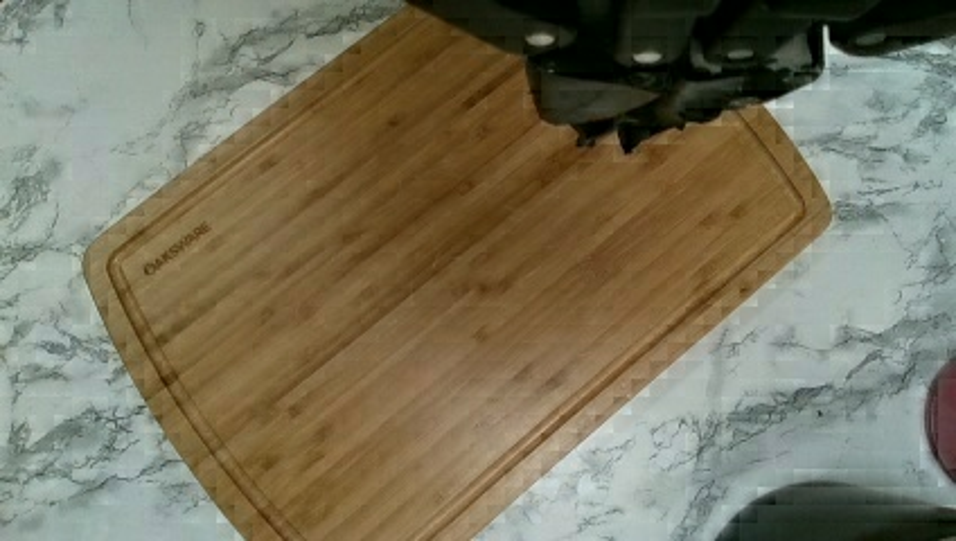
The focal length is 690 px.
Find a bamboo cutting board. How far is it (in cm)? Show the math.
Location: (452, 305)
Edge pixels: (313, 74), (589, 434)
Size in pixels = √((589 - 313)² + (434 - 74)²) = 454 px
Real size ≈ 29.7 cm
Depth = focal length · real size / size in pixels = 690 · 29.7 / 454 = 45.1 cm
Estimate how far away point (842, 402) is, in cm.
43.9
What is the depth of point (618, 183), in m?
0.45
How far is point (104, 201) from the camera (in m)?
0.47
